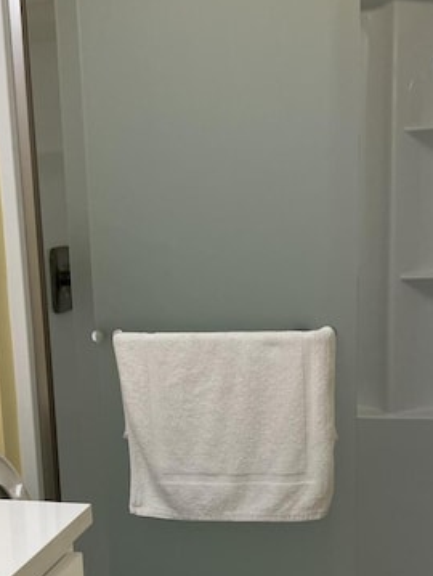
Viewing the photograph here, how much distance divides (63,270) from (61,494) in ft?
1.64

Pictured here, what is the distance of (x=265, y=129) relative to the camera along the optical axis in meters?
2.09

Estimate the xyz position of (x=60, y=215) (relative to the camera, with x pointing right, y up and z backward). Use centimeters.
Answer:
(-33, 15, -221)

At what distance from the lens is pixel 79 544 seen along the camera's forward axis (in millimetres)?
2256

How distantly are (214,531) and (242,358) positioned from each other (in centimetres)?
40

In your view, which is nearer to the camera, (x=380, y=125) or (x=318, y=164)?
(x=318, y=164)

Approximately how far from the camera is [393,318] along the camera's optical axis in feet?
10.1

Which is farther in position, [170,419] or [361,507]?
[361,507]

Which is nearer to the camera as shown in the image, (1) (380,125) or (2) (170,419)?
(2) (170,419)

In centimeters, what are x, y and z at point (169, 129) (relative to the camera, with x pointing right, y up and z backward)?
(-10, 31, -213)

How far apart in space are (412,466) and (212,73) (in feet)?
4.54

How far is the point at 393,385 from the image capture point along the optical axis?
3069 mm

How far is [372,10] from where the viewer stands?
303cm

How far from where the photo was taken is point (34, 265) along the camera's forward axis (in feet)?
7.12

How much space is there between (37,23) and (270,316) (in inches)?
30.0

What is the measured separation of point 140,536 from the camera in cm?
223

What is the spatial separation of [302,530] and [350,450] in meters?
0.20

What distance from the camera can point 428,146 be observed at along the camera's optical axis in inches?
120

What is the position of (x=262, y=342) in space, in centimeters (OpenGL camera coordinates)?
(9, -11, -206)

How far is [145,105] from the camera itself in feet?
7.02

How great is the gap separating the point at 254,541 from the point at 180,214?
71cm
